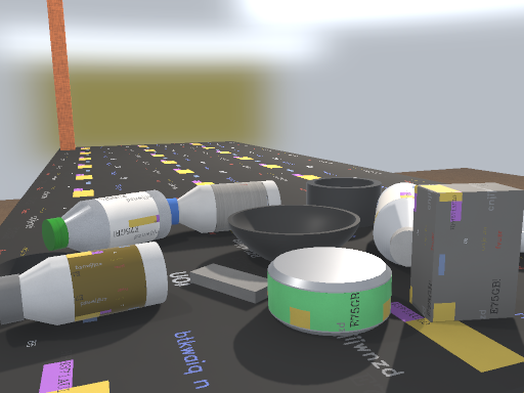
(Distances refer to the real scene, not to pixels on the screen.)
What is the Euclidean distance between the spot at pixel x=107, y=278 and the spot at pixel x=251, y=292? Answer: 102 millimeters
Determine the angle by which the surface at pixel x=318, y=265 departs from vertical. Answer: 90°
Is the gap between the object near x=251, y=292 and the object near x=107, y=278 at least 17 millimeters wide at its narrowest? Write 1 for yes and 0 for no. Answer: 1
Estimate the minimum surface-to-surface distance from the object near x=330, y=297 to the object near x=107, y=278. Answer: 70 millimeters
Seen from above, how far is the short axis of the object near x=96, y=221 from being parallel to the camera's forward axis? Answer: 45°
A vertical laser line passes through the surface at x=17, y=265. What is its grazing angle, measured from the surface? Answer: 1°
